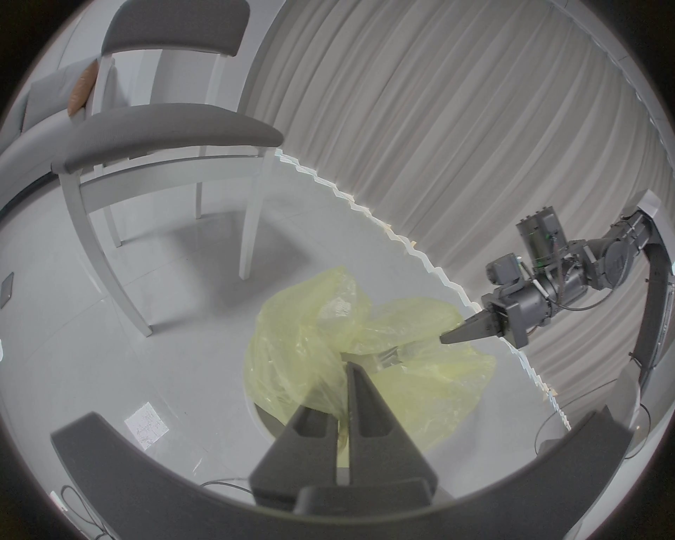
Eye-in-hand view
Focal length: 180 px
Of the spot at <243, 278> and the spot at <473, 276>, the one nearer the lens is the spot at <243, 278>.
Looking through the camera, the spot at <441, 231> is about 117.2 centimeters away.
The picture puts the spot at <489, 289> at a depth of 110.5 centimeters.
